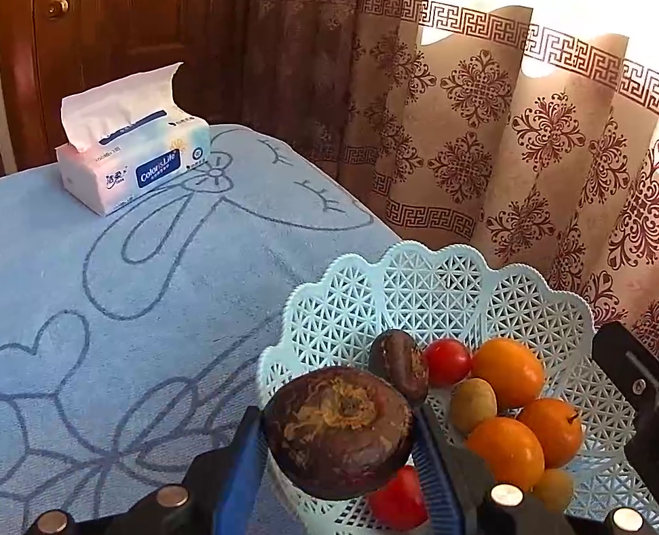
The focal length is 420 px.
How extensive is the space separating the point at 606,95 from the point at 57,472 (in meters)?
0.696

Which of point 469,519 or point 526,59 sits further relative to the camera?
point 526,59

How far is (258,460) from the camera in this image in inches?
3.91

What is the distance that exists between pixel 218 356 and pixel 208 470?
0.480 feet

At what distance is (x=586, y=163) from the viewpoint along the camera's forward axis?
20.76 inches

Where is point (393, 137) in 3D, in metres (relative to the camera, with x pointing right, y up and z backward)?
(0.124, 0.258, -0.793)

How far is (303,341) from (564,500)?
0.496 ft

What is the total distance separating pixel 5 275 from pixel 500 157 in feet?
1.971

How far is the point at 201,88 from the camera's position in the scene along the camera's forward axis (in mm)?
1209

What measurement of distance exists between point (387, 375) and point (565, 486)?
4.19 inches

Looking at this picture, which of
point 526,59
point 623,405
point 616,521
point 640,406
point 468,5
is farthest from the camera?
point 468,5

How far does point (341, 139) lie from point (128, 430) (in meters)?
0.954

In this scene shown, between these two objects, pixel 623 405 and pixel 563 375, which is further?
pixel 563 375

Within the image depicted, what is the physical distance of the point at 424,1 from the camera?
0.595 m

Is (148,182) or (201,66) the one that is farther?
(201,66)

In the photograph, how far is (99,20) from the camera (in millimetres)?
939

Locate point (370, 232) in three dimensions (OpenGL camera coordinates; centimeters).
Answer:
(3.2, 2.9, -33.4)

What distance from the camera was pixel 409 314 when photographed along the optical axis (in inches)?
9.43

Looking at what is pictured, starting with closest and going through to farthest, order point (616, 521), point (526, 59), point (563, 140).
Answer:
point (616, 521) → point (526, 59) → point (563, 140)

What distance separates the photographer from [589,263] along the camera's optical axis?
469 millimetres

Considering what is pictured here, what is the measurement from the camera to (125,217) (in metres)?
0.315

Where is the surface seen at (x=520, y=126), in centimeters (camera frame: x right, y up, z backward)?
(25.6, 19.7, -50.4)

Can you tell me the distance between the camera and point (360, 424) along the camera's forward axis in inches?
4.01
